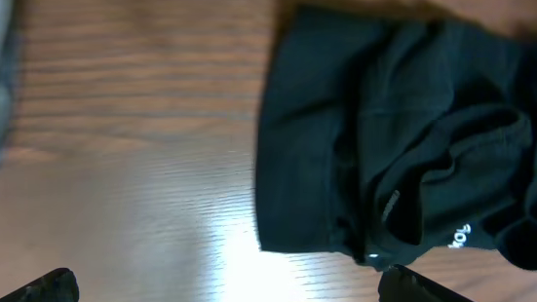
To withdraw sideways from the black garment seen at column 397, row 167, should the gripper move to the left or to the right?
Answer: left
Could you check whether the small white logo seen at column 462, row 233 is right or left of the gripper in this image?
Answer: right
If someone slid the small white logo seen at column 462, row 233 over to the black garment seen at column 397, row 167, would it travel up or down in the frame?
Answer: up
